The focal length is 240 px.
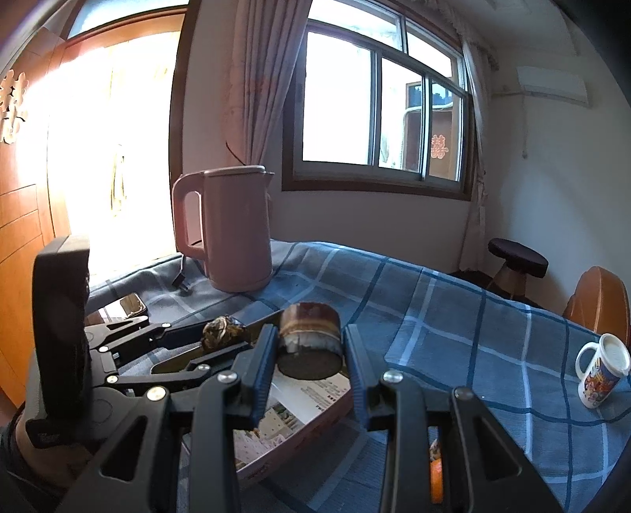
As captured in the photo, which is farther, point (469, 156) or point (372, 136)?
point (469, 156)

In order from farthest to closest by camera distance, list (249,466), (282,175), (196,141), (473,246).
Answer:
1. (473,246)
2. (282,175)
3. (196,141)
4. (249,466)

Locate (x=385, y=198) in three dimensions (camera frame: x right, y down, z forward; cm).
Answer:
(50.4, -46.8, 147.8)

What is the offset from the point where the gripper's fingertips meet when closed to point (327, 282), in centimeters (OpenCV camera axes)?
(3.7, -1.3, 32.8)

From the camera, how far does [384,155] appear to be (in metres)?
1.468

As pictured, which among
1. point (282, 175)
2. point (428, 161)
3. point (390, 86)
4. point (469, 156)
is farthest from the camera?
point (469, 156)

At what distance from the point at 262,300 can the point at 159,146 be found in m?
1.024

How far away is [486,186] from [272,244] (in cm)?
244.9

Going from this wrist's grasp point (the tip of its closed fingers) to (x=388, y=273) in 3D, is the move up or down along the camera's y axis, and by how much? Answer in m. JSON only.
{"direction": "up", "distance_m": 0.030}

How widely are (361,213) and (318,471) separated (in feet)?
4.669

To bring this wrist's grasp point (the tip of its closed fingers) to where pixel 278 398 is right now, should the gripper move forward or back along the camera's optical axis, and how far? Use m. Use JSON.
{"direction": "forward", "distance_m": 0.111}

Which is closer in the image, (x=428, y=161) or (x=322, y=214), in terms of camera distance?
(x=322, y=214)

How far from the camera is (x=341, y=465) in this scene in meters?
0.167

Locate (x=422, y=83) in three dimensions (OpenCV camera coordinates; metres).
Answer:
(0.902, -1.470, 1.313)

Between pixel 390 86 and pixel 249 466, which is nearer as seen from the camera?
pixel 249 466

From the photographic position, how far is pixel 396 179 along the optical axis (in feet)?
5.001

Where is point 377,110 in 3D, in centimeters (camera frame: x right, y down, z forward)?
(44.5, -102.1, 125.5)

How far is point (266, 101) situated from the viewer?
84.9 centimetres

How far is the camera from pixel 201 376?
0.124m

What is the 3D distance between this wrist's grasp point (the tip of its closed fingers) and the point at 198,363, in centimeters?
7.6

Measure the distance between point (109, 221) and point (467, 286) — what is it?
171.4 cm

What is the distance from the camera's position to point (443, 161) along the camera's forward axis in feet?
5.814

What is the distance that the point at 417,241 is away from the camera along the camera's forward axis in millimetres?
1781

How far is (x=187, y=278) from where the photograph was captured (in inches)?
18.55

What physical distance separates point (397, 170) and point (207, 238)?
1502mm

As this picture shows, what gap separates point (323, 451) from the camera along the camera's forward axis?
0.597 feet

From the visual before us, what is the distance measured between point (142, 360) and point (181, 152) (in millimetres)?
978
